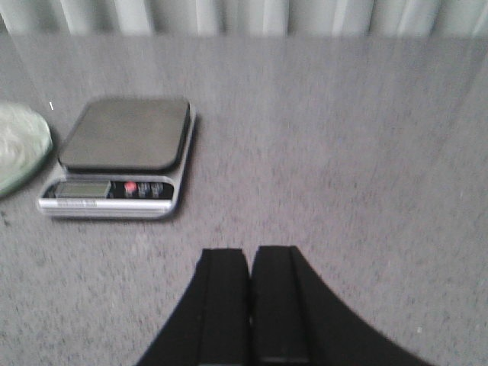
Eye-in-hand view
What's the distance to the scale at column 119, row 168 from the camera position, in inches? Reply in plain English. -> From the viewpoint of this photo, the scale at column 119, row 168 is 16.6 in away.
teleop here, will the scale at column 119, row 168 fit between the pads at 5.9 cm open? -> No
